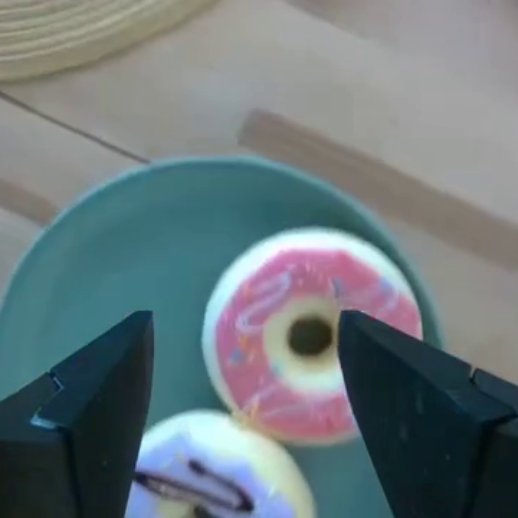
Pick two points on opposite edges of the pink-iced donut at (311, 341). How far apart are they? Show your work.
Actual span ~ 7.8 cm
Edges: (246, 417), (364, 242)
Span in the image = sqrt((364 - 246)**2 + (417 - 242)**2) = 211 px
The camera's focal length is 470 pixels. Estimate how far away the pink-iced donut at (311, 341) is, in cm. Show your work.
Depth = focal length * actual span / span in the image = 470 * 7.8 / 211 = 17.4 cm
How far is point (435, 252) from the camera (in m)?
0.198
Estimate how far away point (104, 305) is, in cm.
20.6
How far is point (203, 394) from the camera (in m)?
0.205
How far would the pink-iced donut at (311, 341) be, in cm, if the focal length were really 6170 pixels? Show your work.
Depth = focal length * actual span / span in the image = 6170 * 7.8 / 211 = 228.1 cm
